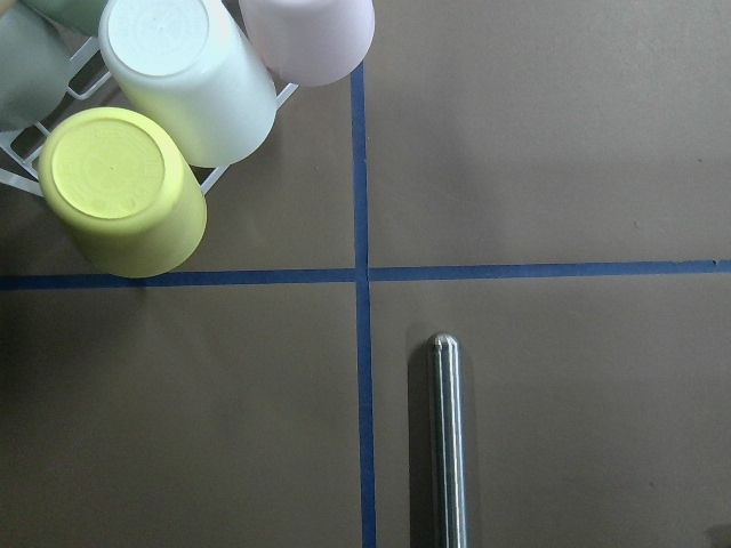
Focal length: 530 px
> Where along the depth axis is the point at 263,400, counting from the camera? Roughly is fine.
37 centimeters.
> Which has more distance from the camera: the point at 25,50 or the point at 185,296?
The point at 185,296.
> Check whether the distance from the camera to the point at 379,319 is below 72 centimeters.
Yes.
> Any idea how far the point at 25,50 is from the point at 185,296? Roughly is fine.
17 centimeters.
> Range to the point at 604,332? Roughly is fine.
39 centimeters.
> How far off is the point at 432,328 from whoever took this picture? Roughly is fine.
38 centimeters.
